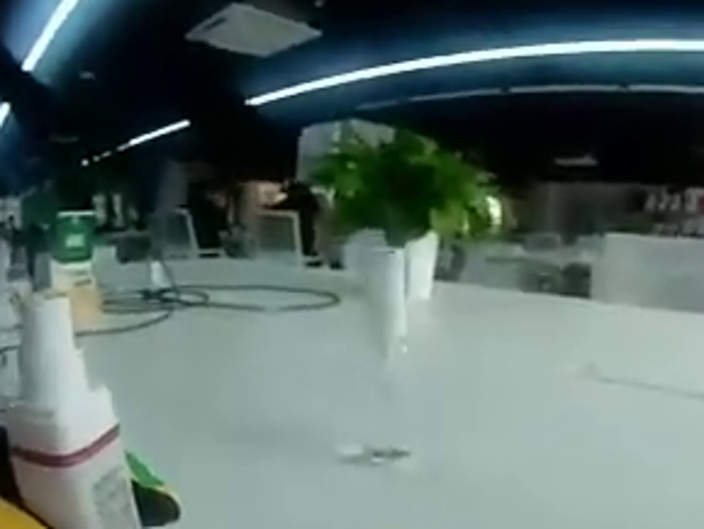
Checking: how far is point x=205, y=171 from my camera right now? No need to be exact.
526 cm or so.
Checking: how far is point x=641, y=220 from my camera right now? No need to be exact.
445 cm or so.
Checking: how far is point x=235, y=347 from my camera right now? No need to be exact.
57 cm or so.
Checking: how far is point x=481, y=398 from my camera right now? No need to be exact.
40 cm or so.
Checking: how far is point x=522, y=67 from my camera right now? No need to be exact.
419 cm or so.
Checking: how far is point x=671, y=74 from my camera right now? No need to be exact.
375 cm or so.
